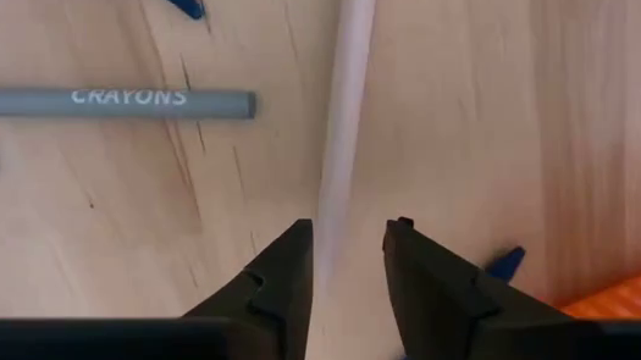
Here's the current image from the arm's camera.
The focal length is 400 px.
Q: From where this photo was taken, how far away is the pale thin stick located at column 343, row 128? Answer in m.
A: Around 0.121 m.
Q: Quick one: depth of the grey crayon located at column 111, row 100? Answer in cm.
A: Around 11.2 cm.
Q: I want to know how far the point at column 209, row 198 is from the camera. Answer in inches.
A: Around 5.0 in.
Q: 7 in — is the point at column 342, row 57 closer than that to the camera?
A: Yes.
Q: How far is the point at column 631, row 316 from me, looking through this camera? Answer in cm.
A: Around 12.9 cm.
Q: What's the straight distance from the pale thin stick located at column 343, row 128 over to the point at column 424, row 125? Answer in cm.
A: Around 2.5 cm.
